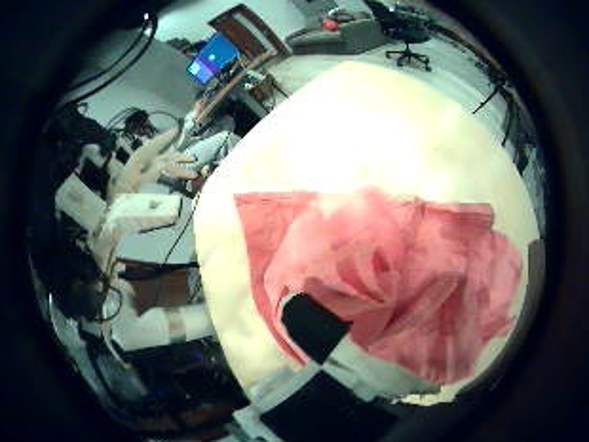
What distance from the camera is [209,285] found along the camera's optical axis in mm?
318

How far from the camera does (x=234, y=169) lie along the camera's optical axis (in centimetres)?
37.5

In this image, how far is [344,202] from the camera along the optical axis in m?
0.182

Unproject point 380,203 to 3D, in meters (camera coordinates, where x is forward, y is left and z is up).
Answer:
(0.159, -0.106, 0.021)

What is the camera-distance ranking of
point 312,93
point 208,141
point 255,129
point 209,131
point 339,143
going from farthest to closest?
point 209,131 → point 208,141 → point 255,129 → point 312,93 → point 339,143

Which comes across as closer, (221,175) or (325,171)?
(325,171)

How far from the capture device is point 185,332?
22.4cm

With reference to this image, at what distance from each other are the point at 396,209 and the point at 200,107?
4.562 ft

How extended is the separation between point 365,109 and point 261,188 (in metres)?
0.272

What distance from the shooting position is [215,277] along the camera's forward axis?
0.311m

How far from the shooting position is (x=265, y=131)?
0.351m

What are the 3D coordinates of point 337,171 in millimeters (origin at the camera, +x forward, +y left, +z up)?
(219, -69, 79)

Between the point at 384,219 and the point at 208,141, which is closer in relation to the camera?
the point at 384,219

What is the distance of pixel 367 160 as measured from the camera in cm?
19.8

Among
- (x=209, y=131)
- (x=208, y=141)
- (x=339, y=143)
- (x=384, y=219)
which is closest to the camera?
(x=384, y=219)

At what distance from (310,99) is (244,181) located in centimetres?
27.6

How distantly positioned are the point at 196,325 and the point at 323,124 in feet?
1.818

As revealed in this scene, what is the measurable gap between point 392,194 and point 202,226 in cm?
48.3

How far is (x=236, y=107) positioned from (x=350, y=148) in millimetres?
2052

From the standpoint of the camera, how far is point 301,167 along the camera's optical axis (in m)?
0.258

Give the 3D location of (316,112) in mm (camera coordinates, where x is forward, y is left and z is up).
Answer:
(275, -52, 246)

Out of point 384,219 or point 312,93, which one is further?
point 312,93

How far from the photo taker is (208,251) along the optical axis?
1.155 ft
